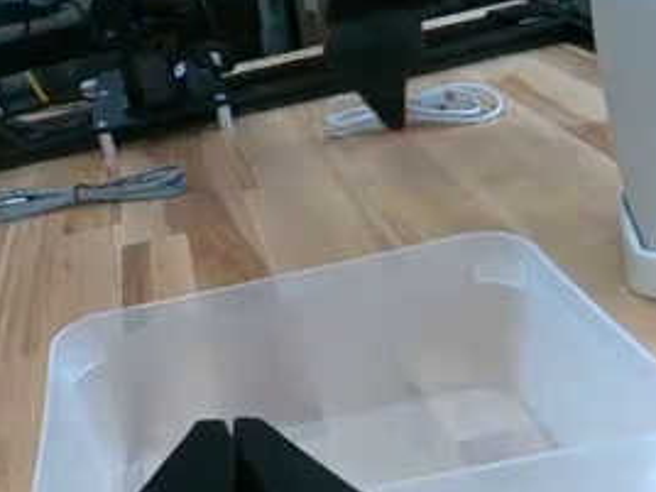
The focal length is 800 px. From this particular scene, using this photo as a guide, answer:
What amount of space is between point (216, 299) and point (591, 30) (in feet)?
1.86

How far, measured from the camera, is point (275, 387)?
35.2 centimetres

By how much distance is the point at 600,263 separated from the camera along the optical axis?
0.44 m

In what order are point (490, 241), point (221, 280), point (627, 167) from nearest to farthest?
point (490, 241) < point (627, 167) < point (221, 280)

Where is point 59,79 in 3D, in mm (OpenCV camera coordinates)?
(-364, -228, 1051)

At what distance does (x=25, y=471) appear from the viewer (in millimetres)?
332

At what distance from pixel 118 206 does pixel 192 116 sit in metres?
0.16

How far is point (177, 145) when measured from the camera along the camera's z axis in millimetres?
698

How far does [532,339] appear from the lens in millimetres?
342

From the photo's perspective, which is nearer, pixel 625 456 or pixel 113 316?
pixel 625 456

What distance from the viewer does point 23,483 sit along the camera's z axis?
0.33 meters

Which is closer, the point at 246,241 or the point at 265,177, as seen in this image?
the point at 246,241

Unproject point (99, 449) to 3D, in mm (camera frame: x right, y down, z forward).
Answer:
(-96, 85, 317)

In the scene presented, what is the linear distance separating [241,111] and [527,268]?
18.14 inches

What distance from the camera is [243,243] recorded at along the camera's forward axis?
0.51m

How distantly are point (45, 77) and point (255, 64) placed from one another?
370mm

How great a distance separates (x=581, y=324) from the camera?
303 mm

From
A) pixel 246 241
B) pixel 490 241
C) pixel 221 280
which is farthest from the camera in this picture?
pixel 246 241

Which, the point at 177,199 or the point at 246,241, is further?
the point at 177,199

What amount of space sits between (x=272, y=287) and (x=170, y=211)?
258mm

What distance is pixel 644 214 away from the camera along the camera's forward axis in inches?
15.64

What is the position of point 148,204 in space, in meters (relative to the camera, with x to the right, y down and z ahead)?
(-0.136, -0.032, 0.588)

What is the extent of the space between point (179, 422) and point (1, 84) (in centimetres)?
85.0
